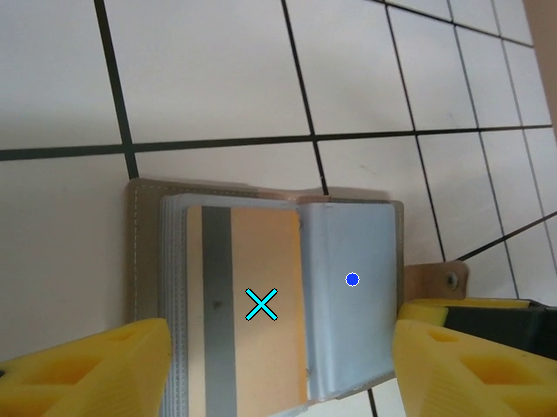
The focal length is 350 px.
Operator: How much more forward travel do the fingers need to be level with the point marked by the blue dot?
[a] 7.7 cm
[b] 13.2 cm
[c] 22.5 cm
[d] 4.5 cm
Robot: [a]
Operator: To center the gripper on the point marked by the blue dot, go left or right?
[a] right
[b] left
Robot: [a]
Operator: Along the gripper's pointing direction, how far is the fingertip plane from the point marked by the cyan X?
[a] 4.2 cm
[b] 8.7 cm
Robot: [a]
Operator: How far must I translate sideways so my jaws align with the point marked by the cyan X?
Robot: Left: 0.8 cm
